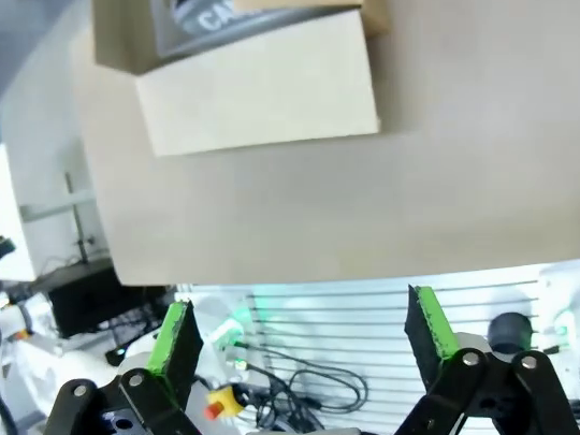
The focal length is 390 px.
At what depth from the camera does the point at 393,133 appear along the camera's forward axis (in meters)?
0.43

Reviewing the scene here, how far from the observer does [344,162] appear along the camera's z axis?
1.526ft

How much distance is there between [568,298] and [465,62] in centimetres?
37.7

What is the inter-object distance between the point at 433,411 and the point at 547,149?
40.2cm

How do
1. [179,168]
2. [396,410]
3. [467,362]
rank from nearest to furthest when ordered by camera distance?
1. [467,362]
2. [179,168]
3. [396,410]

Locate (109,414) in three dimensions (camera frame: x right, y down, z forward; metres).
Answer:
(-0.050, 0.054, 0.091)

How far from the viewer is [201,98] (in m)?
0.40

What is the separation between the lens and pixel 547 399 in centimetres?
7.5

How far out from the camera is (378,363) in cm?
67.0

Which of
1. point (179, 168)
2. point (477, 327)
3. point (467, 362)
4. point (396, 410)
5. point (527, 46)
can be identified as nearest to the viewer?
point (467, 362)

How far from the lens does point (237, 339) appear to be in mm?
771

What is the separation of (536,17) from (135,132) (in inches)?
19.95

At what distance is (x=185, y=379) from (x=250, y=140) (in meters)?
0.30

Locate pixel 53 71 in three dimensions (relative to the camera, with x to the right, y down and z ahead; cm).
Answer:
(-46.9, -28.9, 64.1)

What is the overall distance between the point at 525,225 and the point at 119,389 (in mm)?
437

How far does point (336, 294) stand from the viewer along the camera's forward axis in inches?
20.10

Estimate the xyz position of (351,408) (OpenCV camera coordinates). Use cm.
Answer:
(12.4, 38.2, 71.4)

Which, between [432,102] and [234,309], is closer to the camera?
[432,102]

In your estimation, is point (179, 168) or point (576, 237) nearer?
point (576, 237)

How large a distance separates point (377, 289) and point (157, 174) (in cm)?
32.3

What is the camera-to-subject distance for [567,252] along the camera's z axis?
37.8 centimetres

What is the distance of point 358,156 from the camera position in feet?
1.50
